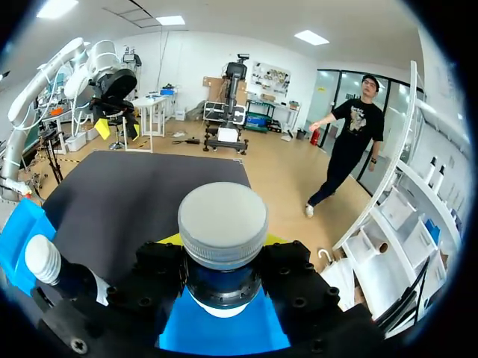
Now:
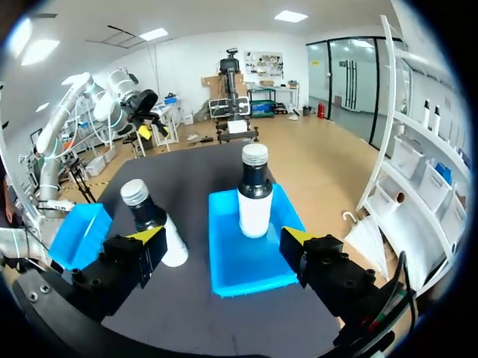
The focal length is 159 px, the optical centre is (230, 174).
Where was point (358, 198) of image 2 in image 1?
[338, 238]
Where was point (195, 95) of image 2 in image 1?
[193, 92]
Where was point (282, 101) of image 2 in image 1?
[279, 119]
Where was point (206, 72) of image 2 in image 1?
[210, 72]
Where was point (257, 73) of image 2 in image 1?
[261, 85]
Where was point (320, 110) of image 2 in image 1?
[315, 136]
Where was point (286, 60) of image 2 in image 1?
[293, 79]
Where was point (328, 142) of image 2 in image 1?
[316, 171]
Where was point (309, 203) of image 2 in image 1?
[285, 234]
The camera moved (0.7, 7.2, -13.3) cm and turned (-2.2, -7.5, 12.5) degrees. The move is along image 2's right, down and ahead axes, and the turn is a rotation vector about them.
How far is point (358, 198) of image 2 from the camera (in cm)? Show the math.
Same point in image 1: (338, 238)
Lens distortion: too large to triangulate
Depth by eye ~ 127.6 cm
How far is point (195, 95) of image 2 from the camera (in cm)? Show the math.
Same point in image 1: (193, 92)
Lens distortion: too large to triangulate
Depth by eye ~ 376.3 cm
